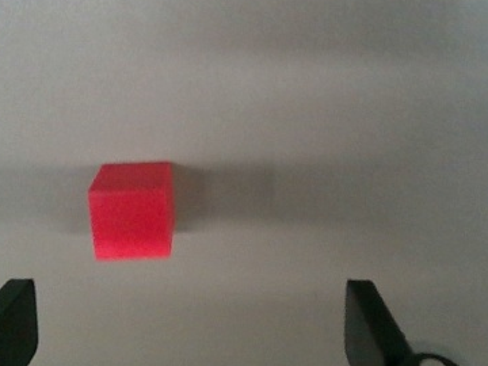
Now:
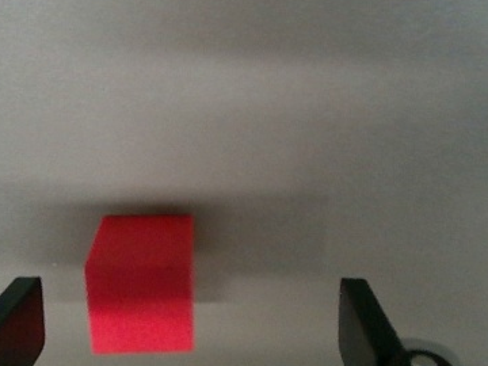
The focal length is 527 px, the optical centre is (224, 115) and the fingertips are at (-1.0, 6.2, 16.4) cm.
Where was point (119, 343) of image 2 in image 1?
[117, 251]
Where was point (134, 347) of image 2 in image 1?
[130, 254]
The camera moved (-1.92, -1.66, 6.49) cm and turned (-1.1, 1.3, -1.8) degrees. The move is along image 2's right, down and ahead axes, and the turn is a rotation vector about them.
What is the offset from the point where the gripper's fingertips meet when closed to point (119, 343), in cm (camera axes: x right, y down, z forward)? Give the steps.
Match in image 1: (117, 251)
Lens distortion: small
With the camera's turn undone = (117, 251) rotated by (1.1, -1.3, 1.8) degrees = (101, 237)
Shift in y = 237 − 343 = -106 px
Pixels from centre = 237 − 115 = 122 px
Depth = (focal length × move down − pixels from centre × move ahead) / shift = (527 × (-1.66) − 122 × 6.49) / (-106) = (-874.82 − 791.78) / (-106) = -1666.6 / (-106) = 15.7 cm
Right of the camera = (x − centre x) × depth / focal length = (119 − 224) × 15.7 / 527 = -3.1 cm
Down from the camera = (y − centre y) × depth / focal length = (343 − 115) × 15.7 / 527 = 6.8 cm
From the fingertips = (right, down, depth) − fingertips = (-3.1, 6.8, 15.7) − (-1.0, 6.2, 16.4) = (-2.1, 0.6, -0.7) cm
Between the fingers? maybe
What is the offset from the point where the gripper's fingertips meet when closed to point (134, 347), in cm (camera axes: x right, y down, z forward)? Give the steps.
Match in image 1: (130, 254)
Lens distortion: small
With the camera's turn undone = (130, 254) rotated by (1.1, -1.3, 1.8) degrees = (114, 241)
Shift in y = 241 − 347 = -106 px
Pixels from centre = 241 − 115 = 126 px
Depth = (focal length × move down − pixels from centre × move ahead) / shift = (527 × (-1.66) − 126 × 6.49) / (-106) = (-874.82 − 817.74) / (-106) = -1692.56 / (-106) = 16.0 cm
Right of the camera = (x − centre x) × depth / focal length = (134 − 224) × 16.0 / 527 = -2.7 cm
Down from the camera = (y − centre y) × depth / focal length = (347 − 115) × 16.0 / 527 = 7.0 cm
From the fingertips = (right, down, depth) − fingertips = (-2.7, 7.0, 16.0) − (-1.0, 6.2, 16.4) = (-1.7, 0.8, -0.4) cm
Between the fingers? yes
